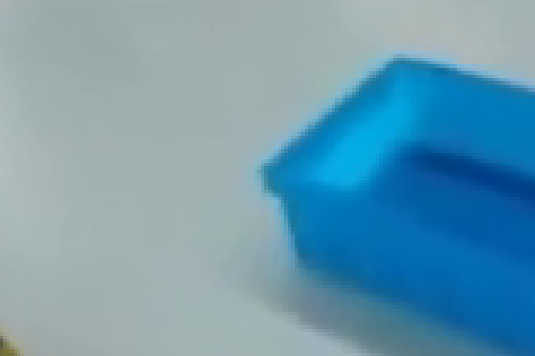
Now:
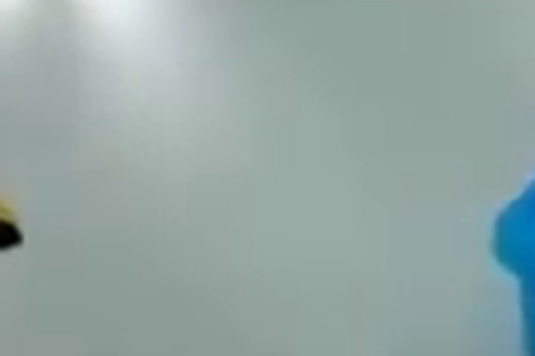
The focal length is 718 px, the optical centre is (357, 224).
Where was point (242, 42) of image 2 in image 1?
[70, 99]
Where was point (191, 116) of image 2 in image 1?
[42, 154]
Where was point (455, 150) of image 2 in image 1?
[236, 152]
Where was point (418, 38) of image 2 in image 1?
[202, 83]
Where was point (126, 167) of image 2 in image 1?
[0, 193]
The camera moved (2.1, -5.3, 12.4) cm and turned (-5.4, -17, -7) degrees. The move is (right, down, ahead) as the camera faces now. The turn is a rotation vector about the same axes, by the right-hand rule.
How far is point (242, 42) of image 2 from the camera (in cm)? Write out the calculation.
In image 1: (70, 99)
Lens distortion: too large to triangulate
Estimated depth: about 39.4 cm
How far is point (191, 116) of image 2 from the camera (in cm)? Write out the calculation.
In image 1: (42, 154)
Lens distortion: too large to triangulate
Estimated depth: about 34.9 cm
